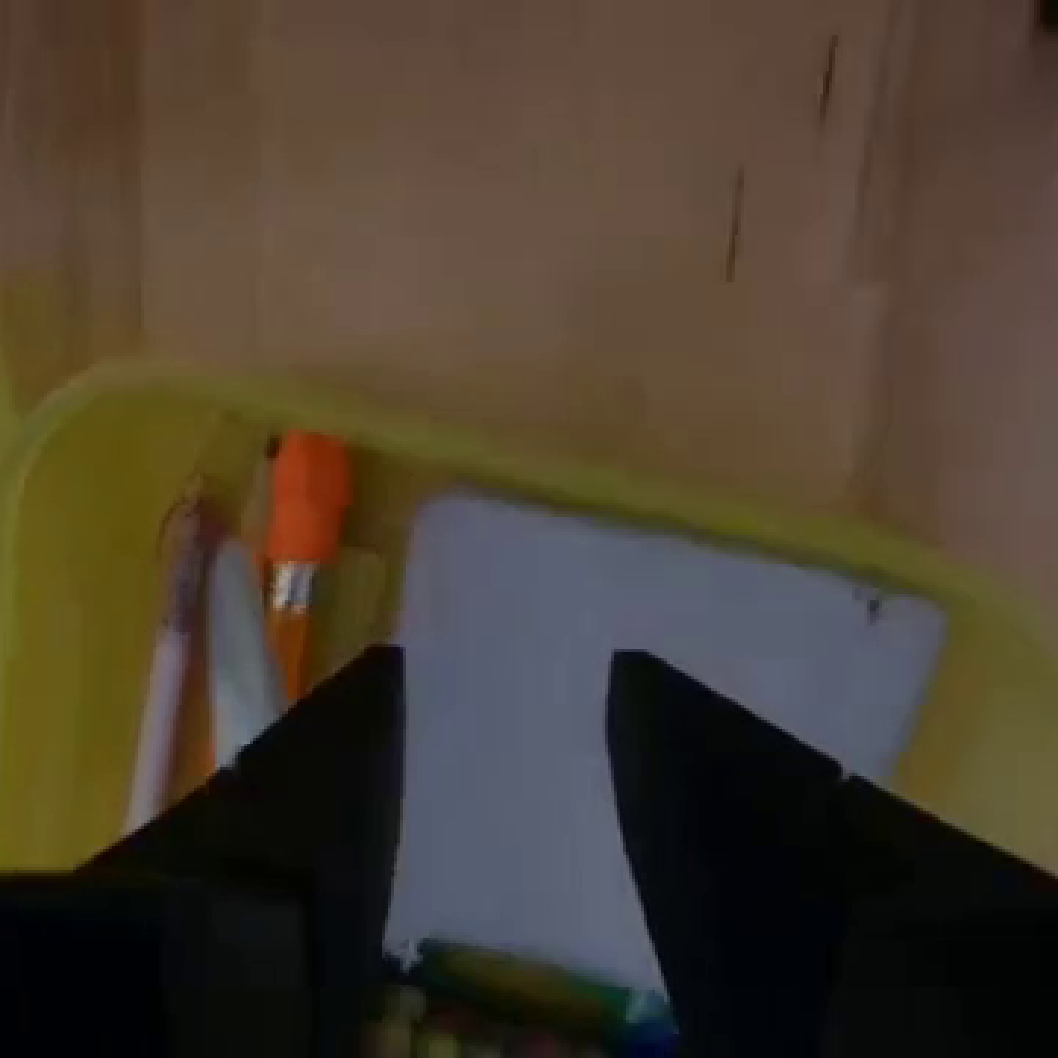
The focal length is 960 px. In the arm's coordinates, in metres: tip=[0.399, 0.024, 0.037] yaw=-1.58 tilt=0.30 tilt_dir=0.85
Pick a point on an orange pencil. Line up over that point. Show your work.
Orange pencil: pixel (298, 530)
Going straight down, the gripper lands at: (561, 622)
Gap right in the picture ≈ -0.041 m
Gap up in the picture ≈ 0.014 m
Picture right, in the arm's axes = (cos(yaw), sin(yaw)) = (cos(-1.58), sin(-1.58)) = (-0.009, -1.000)
Picture up, in the arm's axes = (-sin(yaw), cos(yaw)) = (1.000, -0.009)
Move = gap right × picture right + gap up × picture up = -0.041 × (-0.009, -1.000) + 0.014 × (1.000, -0.009) = (0.014, 0.041) m
Goal = tip + move = (0.399, 0.024) + (0.014, 0.041) = (0.413, 0.065) m
Length of the move = √(0.014² + 0.041²) = 0.043 m
Lined up already (within 0.02 m)? 0.043 ≥ 0.02, so no
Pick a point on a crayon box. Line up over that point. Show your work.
Crayon box: pixel (501, 974)
Going straight down, the gripper lands at: (561, 622)
Gap right in the picture ≈ -0.009 m
Gap up in the picture ≈ -0.064 m
Picture right, in the arm's axes = (cos(yaw), sin(yaw)) = (cos(-1.58), sin(-1.58)) = (-0.009, -1.000)
Picture up, in the arm's axes = (-sin(yaw), cos(yaw)) = (1.000, -0.009)
Move = gap right × picture right + gap up × picture up = -0.009 × (-0.009, -1.000) + (-0.064) × (1.000, -0.009) = (-0.064, 0.010) m
Goal = tip + move = (0.399, 0.024) + (-0.064, 0.010) = (0.335, 0.034) m
Length of the move = √((-0.064)² + 0.010²) = 0.065 m
Lined up already (within 0.02 m)? 0.065 ≥ 0.02, so no
